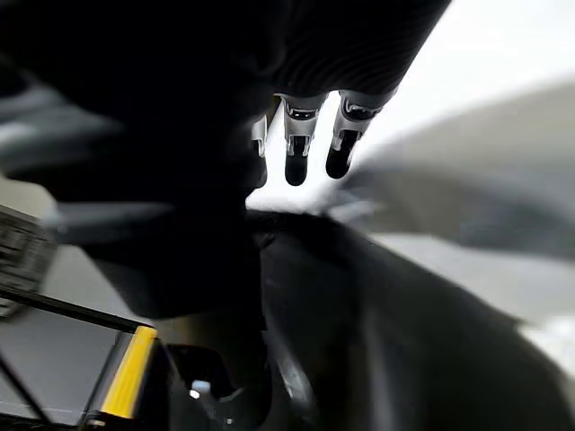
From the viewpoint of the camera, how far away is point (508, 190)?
0.234 feet

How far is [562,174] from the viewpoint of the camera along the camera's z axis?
0.062m

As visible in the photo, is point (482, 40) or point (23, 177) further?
point (482, 40)

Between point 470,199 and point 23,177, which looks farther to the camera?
point 470,199

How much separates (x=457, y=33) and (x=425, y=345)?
127 mm

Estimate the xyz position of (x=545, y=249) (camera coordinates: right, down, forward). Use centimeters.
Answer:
(6.1, 0.5, 6.1)

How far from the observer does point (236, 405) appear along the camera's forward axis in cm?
9.1

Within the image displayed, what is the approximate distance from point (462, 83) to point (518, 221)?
59 millimetres

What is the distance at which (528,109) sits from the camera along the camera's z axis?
0.073 meters

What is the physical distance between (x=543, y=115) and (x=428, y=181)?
0.106 feet

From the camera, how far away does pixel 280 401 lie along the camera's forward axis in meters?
0.080

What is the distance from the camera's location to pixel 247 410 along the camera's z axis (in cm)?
9.4

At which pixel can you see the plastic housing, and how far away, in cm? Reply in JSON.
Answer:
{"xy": [404, 360], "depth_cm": 5.8}

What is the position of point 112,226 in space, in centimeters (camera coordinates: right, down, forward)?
(-3.4, 0.0, 5.6)

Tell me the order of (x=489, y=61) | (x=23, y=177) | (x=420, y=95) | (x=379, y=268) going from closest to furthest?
(x=23, y=177) → (x=379, y=268) → (x=489, y=61) → (x=420, y=95)

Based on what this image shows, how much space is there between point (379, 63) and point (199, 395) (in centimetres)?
10.9

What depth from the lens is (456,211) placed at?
0.060 metres

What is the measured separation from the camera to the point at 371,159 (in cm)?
13.2
